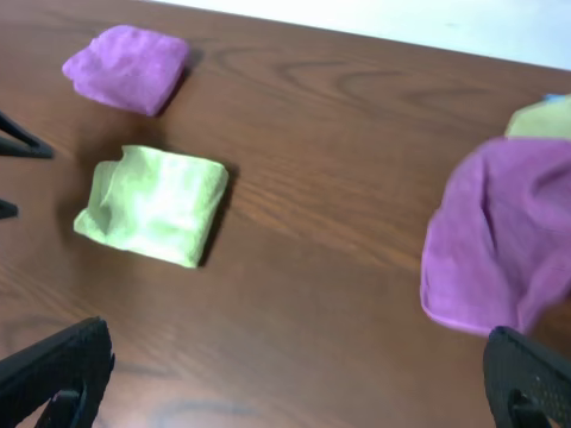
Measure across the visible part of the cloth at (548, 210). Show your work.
Physical size ≈ 15.8 cm
Edge pixels: (548, 139), (549, 303)
Apparent size = √((549 - 548)² + (303 - 139)²) = 164 px
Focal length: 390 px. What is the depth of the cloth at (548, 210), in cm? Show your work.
Depth = focal length · physical size / apparent size = 390 · 15.8 / 164 = 37.6 cm
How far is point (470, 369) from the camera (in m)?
0.35
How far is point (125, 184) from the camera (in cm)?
46.1
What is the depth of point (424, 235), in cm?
42.1
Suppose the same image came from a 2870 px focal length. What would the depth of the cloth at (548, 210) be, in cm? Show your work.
Depth = focal length · physical size / apparent size = 2870 · 15.8 / 164 = 276.5 cm
